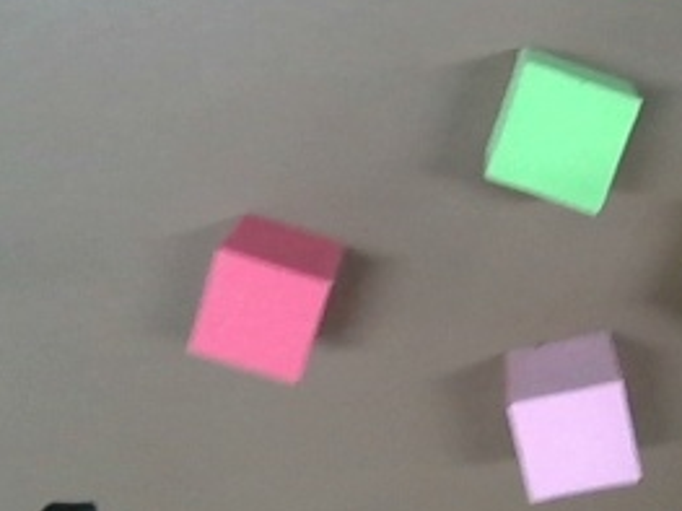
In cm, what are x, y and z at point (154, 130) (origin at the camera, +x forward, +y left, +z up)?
(56.2, 10.1, 6.9)

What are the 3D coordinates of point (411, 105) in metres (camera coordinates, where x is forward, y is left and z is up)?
(0.539, -0.038, 0.082)

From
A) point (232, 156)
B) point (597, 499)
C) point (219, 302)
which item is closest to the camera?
point (219, 302)

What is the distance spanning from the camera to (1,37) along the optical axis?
555mm

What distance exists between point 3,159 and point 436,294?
0.827 feet

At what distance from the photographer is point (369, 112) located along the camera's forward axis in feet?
1.783

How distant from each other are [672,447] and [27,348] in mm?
383

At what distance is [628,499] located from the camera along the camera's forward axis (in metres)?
0.599

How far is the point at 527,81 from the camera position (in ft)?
1.537

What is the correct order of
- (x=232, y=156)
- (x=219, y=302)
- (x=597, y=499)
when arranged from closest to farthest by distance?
(x=219, y=302) < (x=232, y=156) < (x=597, y=499)

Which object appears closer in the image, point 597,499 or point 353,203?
point 353,203

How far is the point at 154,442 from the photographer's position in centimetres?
62.5

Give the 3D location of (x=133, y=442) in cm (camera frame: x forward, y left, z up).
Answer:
(62.7, 12.2, -11.0)

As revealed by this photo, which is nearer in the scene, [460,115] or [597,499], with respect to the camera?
[460,115]

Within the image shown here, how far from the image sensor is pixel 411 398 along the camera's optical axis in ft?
1.954

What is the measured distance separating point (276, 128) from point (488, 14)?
0.131 m

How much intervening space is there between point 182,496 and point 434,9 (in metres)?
0.331

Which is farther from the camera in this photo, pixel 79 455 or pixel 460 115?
pixel 79 455

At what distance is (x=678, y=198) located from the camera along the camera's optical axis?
1.760 feet

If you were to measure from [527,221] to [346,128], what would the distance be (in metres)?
0.113

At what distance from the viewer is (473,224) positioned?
557mm

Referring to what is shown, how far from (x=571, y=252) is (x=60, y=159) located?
0.288 m

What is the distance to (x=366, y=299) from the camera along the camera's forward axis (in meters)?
0.579
